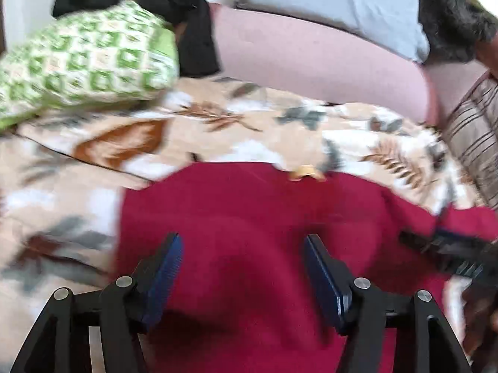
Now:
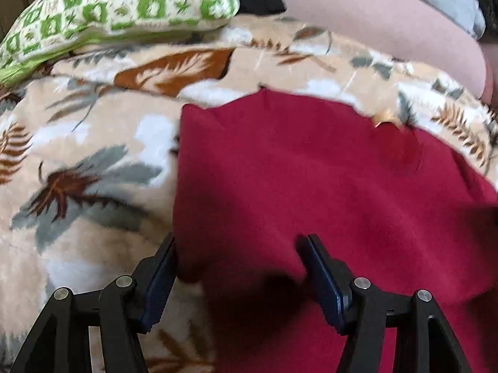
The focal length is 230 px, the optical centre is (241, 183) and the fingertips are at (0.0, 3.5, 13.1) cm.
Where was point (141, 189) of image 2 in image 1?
[96, 252]
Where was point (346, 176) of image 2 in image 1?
[263, 234]
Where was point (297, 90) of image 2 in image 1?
[223, 157]
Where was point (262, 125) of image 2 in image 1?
[186, 199]
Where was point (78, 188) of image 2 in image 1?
[49, 250]
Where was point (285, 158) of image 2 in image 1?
[208, 223]
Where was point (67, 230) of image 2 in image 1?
[44, 283]
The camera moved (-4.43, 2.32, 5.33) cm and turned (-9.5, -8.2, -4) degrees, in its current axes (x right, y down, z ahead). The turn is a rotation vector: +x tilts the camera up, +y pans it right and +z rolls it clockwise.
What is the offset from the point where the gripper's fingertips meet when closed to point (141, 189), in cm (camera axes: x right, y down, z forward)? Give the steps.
In image 1: (96, 252)
Lens distortion: too large to triangulate
Depth ≈ 16.3 cm
Right of the camera ≈ -7.6 cm
Down from the camera ≈ 0.4 cm
Offset = (right, down, depth) - fingertips = (-7.6, 0.4, 16.3) - (0.0, 3.5, 13.1) = (-7.6, -3.1, 3.2) cm
Would the fingertips close on that exact spot? no
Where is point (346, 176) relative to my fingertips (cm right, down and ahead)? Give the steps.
In image 1: (263, 234)
Lens distortion: too large to triangulate
Depth ≈ 16.7 cm
Right of the camera ≈ 8.2 cm
Down from the camera ≈ -0.5 cm
Offset = (right, down, depth) - fingertips = (8.2, -0.5, 16.7) - (0.0, 3.5, 13.1) = (8.2, -4.0, 3.6) cm
Would the fingertips close on that exact spot? no
